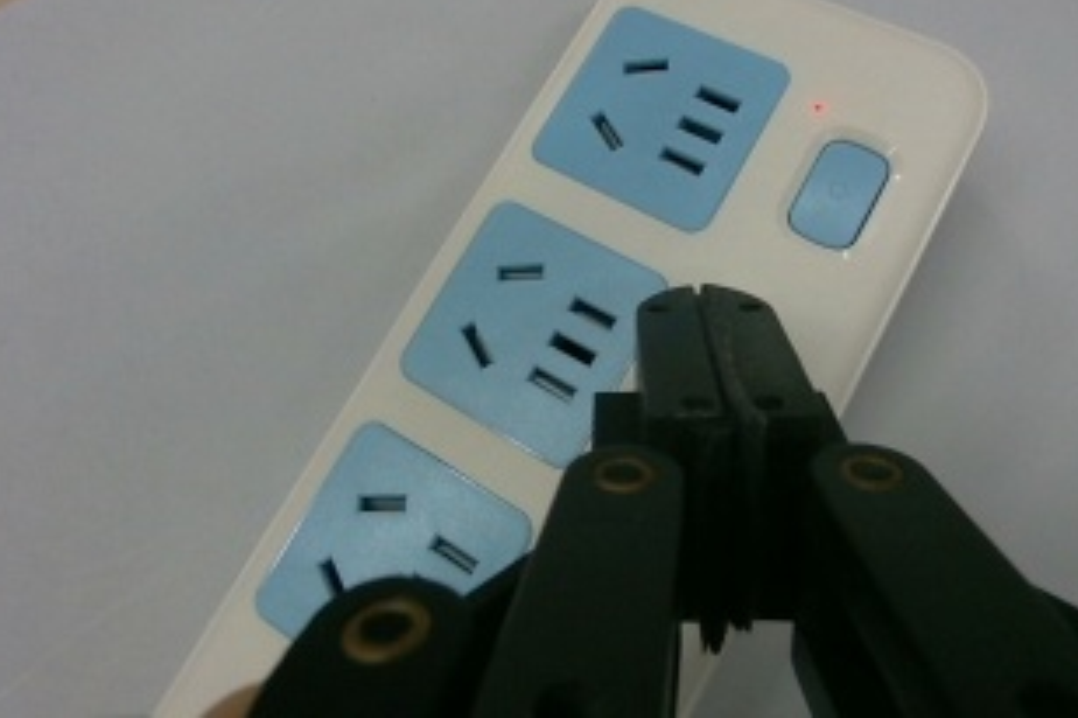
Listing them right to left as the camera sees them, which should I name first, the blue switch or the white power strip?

the blue switch

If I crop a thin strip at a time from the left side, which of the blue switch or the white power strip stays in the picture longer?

the blue switch

